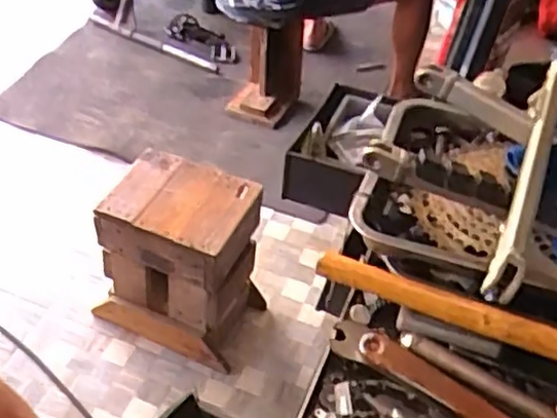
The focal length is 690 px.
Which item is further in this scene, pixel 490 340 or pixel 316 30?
pixel 316 30

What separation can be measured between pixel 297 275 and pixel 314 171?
59.2 cm

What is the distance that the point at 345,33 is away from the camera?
256.0 centimetres

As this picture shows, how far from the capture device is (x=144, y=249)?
1.473 m

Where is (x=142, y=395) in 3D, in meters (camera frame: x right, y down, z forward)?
(-0.325, 0.448, 1.597)

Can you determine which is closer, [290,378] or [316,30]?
[290,378]

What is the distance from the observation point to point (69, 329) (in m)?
1.708

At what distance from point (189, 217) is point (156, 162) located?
17.5 centimetres

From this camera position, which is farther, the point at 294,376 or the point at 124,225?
the point at 294,376

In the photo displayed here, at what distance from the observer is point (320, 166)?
138.5 centimetres

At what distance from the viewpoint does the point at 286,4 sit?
205.8 centimetres

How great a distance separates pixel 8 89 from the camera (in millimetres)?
2297

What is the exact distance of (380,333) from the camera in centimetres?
68.8

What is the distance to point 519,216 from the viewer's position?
0.634m

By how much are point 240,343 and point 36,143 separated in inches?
42.05

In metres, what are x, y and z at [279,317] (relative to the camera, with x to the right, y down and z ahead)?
(-0.001, 0.286, 1.805)

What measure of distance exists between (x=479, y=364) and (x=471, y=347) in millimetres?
17

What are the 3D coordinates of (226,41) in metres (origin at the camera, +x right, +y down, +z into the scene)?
(-0.204, -0.632, 2.670)

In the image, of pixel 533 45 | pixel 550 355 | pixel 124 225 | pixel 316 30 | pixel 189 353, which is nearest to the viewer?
pixel 550 355

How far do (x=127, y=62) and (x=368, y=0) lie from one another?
93.4 centimetres

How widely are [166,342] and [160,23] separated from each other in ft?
5.059

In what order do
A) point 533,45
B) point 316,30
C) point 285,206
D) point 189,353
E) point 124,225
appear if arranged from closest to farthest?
point 533,45 → point 124,225 → point 189,353 → point 285,206 → point 316,30

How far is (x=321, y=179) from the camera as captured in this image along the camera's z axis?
1390mm
